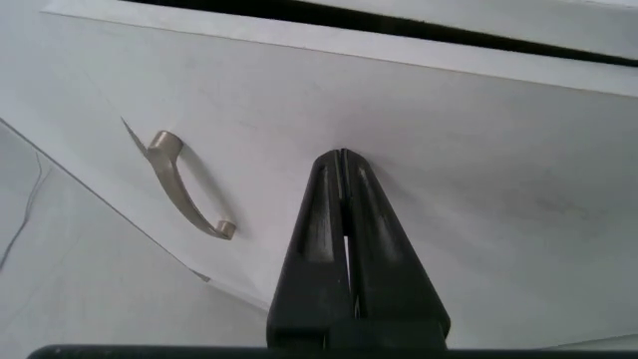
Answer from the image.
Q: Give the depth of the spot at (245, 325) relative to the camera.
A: 85.5 centimetres
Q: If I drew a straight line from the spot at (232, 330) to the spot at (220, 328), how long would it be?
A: 3.2 centimetres
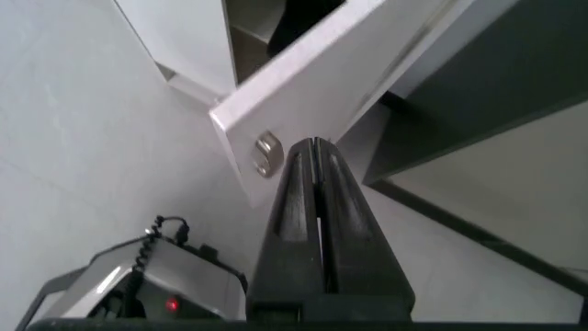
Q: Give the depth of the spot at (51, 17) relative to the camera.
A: 95.7 centimetres
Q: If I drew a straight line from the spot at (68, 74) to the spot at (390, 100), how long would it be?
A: 108.4 centimetres
